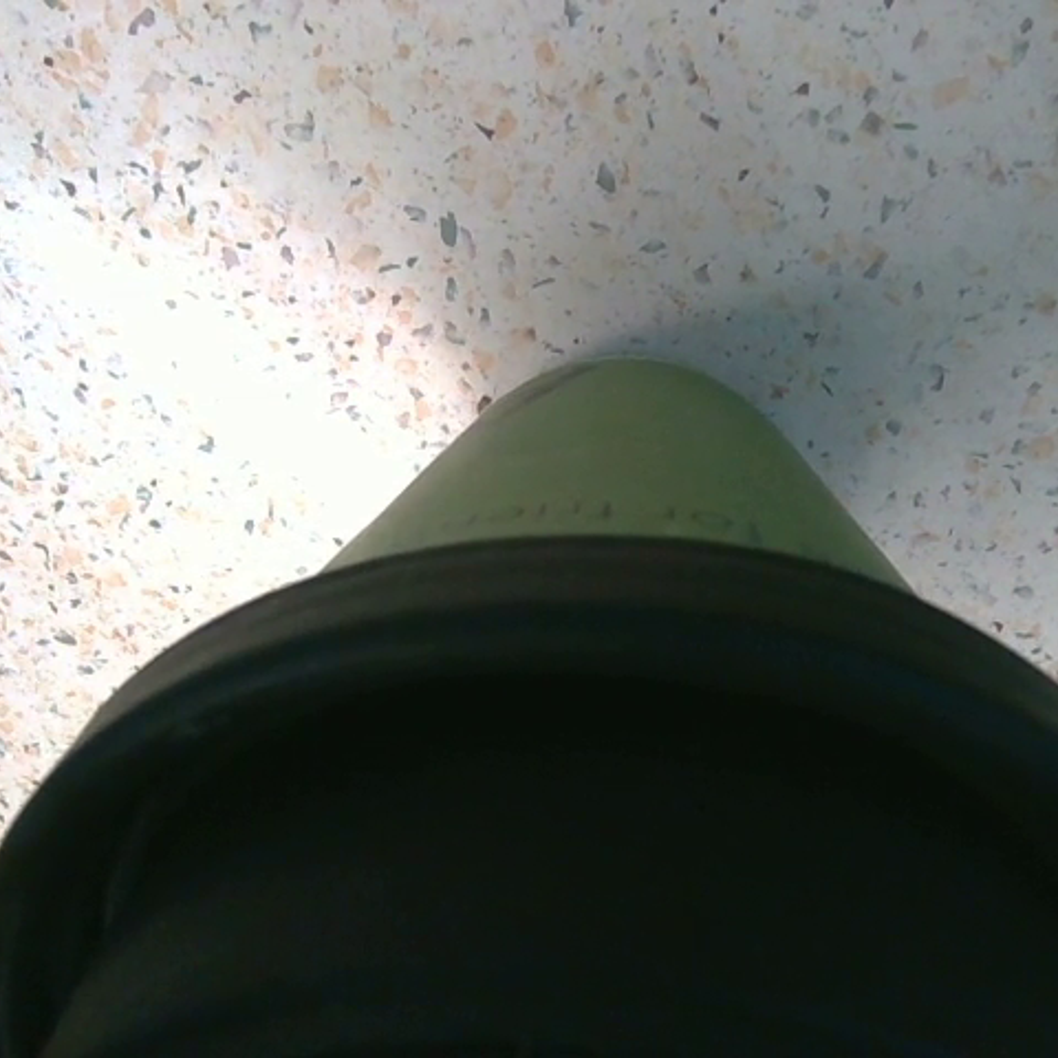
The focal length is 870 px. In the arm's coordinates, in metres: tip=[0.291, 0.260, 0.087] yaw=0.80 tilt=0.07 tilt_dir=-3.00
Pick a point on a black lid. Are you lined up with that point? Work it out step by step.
Black lid: pixel (591, 816)
Where the gripper would land: (603, 556)
Error right in the image ≈ 0.003 m
Error up in the image ≈ 0.039 m, ignoring height (the point only appears below the landing spot because of the viewpoint)
Image right, in the arm's axes = (cos(yaw), sin(yaw)) = (cos(0.80), sin(0.80)) = (0.697, 0.717)
Image up, in the arm's axes = (-sin(yaw), cos(yaw)) = (-0.717, 0.697)
Move = error right * image right + error up * image up = 0.003 * (0.697, 0.717) + 0.039 * (-0.717, 0.697) = (-0.026, 0.029) m
New position = tip + move = (0.291, 0.260) + (-0.026, 0.029) = (0.265, 0.289) m
Distance to move = sqrt((-0.026)^2 + 0.029^2) = 0.039 m
Lined up (within 0.02 m)? 0.039 >= 0.02, so no
